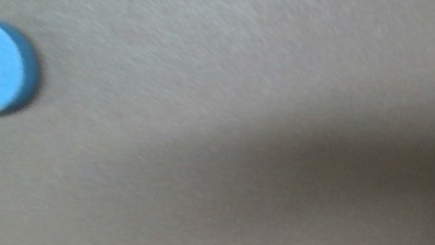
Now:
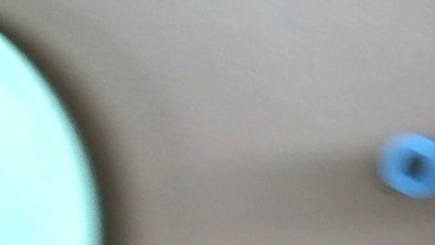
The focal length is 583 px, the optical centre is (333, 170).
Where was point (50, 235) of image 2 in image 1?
out of view
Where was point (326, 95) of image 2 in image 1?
out of view
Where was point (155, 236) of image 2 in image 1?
out of view
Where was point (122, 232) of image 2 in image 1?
out of view
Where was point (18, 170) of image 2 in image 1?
out of view
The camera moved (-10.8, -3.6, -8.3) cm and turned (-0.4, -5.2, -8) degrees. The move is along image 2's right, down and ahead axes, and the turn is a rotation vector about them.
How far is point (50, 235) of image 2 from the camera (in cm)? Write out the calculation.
In image 1: out of view, so can't triangulate
Estimated depth ≈ 25.6 cm
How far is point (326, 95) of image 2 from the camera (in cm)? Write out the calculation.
In image 1: out of view, so can't triangulate
Estimated depth ≈ 24.3 cm
